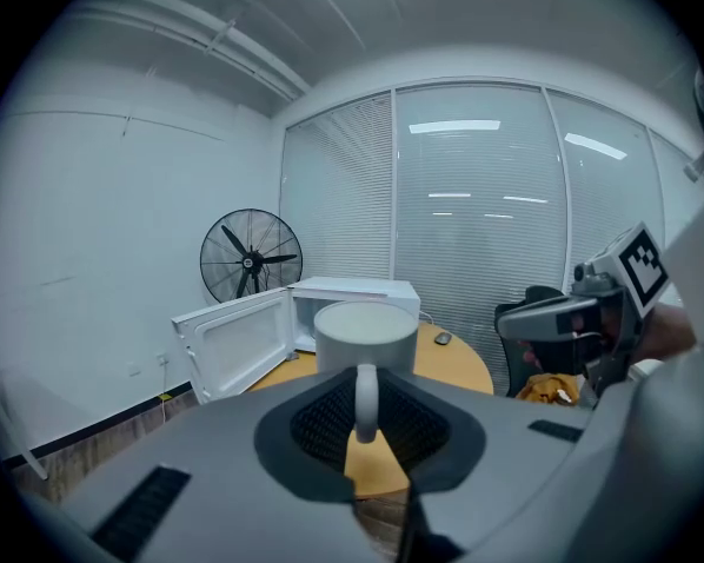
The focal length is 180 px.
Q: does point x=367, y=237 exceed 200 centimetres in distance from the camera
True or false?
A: False
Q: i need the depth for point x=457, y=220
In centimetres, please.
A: About 91.7 centimetres.
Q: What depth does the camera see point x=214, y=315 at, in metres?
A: The depth is 0.340 metres.
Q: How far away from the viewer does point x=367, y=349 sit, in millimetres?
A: It's 109 millimetres away.
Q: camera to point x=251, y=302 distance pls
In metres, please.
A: Somewhere near 0.440 metres.
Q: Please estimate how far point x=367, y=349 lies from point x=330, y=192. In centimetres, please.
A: My estimate is 141.2 centimetres.
